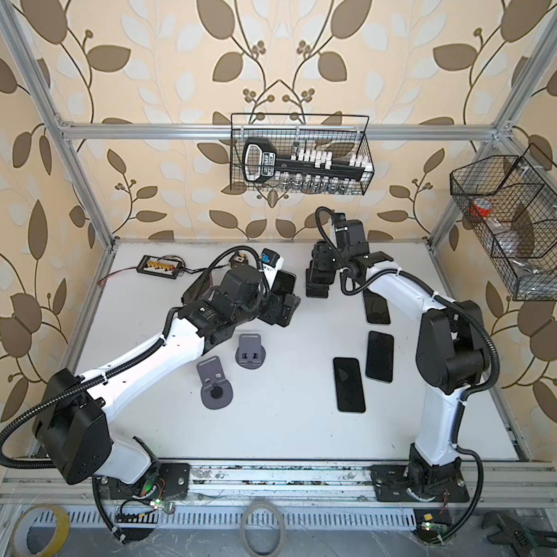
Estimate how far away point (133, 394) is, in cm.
47.1
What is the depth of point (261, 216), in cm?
118.4
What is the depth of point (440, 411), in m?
0.578
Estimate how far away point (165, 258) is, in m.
1.151
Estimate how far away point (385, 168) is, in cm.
104.2
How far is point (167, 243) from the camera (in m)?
1.233
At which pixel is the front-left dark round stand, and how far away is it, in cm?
(216, 391), 87.6 cm
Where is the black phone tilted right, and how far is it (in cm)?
(379, 354), 93.1 cm
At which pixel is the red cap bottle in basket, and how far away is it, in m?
(478, 206), 0.880 m
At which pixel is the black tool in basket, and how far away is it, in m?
(262, 162), 0.859 m
